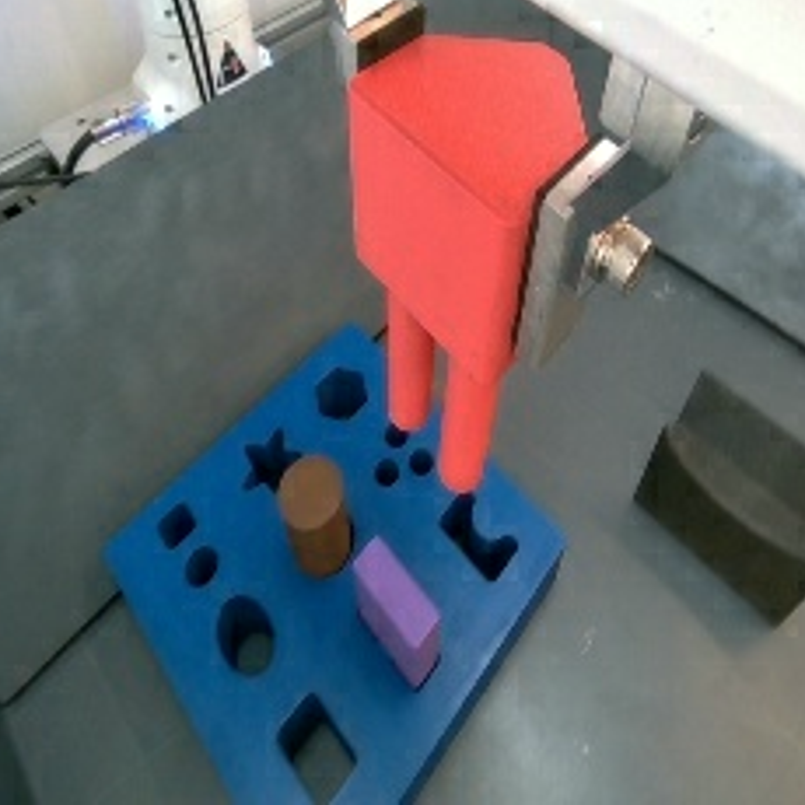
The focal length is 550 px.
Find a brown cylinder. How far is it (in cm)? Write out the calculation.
Location: (309, 491)
Edge pixels: (285, 522), (344, 511)
Size in the image = sqrt((344 - 285)**2 + (522 - 511)**2) = 60 px
Actual size ~ 3.5 cm
Distance = focal length * actual size / size in the image = 550 * 3.5 / 60 = 32.1 cm
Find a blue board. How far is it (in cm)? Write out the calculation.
Location: (218, 603)
Edge pixels: (195, 463), (458, 725)
Size in the image = sqrt((458 - 195)**2 + (725 - 463)**2) = 371 px
Actual size ~ 23.3 cm
Distance = focal length * actual size / size in the image = 550 * 23.3 / 371 = 34.5 cm
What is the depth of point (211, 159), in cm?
44.7
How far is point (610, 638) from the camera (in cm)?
39.6
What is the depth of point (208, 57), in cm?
52.4
